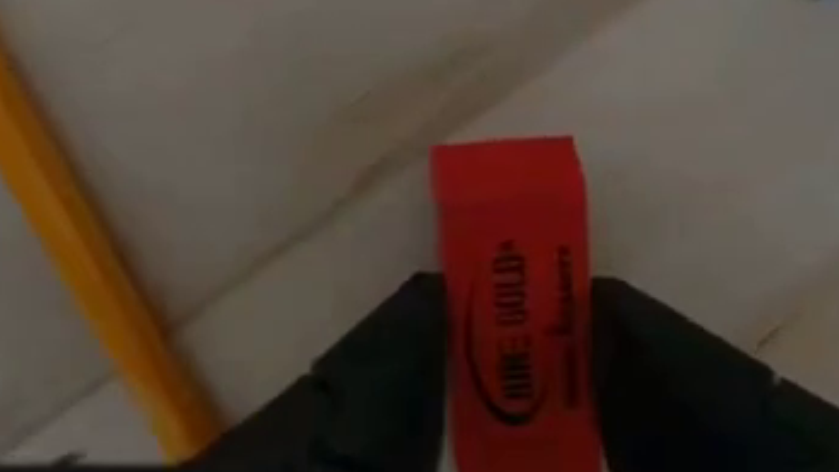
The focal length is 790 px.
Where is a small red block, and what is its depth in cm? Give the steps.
Pixel: (516, 320)
Opposite edges: (450, 329), (590, 318)
Size in the image = √((590 - 450)² + (329 - 318)²) = 140 px
True size ≈ 1.7 cm
Distance = focal length × true size / size in the image = 790 × 1.7 / 140 = 9.6 cm
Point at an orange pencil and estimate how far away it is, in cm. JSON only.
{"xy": [13, 136], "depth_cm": 9.4}
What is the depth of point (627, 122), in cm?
10.4
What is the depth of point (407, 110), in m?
0.100
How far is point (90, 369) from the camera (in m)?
0.100
